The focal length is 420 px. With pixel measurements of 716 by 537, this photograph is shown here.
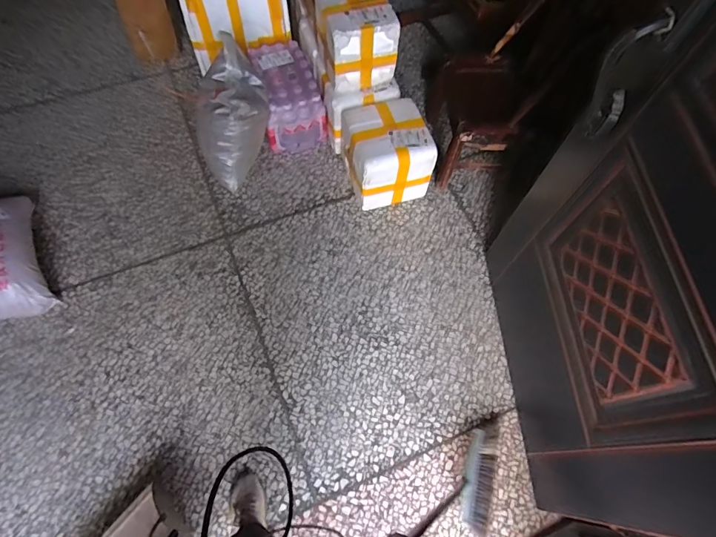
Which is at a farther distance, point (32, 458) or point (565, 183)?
point (32, 458)

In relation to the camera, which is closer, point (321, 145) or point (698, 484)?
point (698, 484)

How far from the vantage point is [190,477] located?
1183 mm

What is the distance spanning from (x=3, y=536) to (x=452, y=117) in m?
1.90

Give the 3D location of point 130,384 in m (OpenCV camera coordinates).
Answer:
(-0.698, 0.356, 1.281)

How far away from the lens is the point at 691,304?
2.155 feet

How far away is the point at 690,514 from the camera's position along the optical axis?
119.5 centimetres

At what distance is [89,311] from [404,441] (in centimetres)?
109.0

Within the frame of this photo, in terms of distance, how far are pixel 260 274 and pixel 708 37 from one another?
4.076 ft

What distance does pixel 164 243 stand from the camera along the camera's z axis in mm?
1472

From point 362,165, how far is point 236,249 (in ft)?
1.75

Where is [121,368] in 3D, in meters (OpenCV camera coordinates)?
(-0.734, 0.310, 1.297)

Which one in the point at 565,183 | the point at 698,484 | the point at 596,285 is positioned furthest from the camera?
the point at 698,484

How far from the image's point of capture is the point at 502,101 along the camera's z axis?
1.42 m

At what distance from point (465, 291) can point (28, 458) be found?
140.9 cm

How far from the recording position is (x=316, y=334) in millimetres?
1368

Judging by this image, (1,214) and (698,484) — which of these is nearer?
(698,484)

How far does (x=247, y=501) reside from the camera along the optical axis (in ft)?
3.57

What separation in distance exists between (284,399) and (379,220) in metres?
0.70

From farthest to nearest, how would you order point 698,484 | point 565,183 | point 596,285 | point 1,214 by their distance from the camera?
1. point 1,214
2. point 698,484
3. point 565,183
4. point 596,285

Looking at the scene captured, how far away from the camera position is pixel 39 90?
1.77 meters

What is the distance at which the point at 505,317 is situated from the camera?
1357 mm

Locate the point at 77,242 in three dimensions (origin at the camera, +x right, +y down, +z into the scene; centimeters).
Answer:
(-97.9, -8.9, 145.5)
